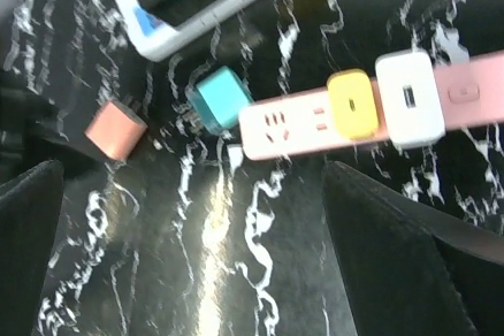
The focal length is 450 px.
If the yellow plug near (349,86) is towed to the right on screen, is it being pulled toward the pink power strip near (485,91)?
Options: no | yes
Answer: yes
After a horizontal flip of the image, would the pink power strip near (485,91) sit on the right side of the yellow plug near (349,86)?
Options: no | yes
Answer: no
